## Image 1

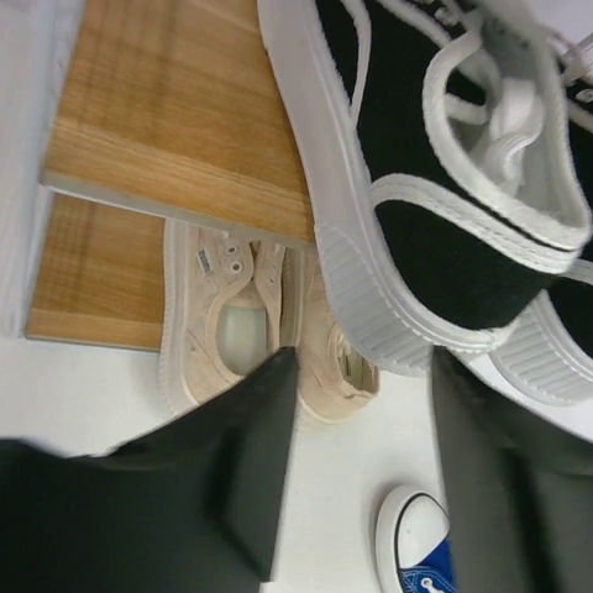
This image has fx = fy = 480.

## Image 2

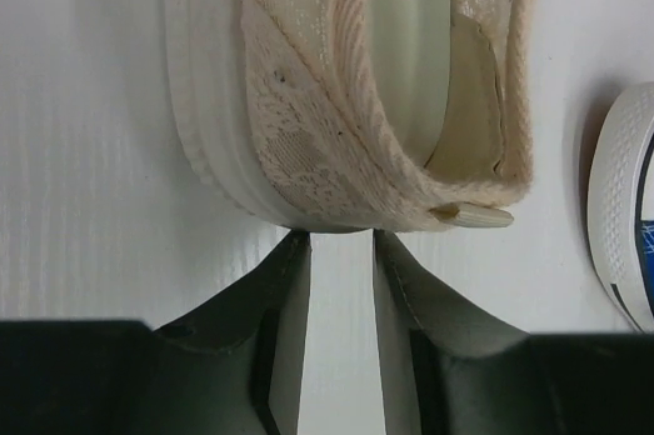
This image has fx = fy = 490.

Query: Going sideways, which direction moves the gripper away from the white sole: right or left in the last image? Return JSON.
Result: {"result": "left"}
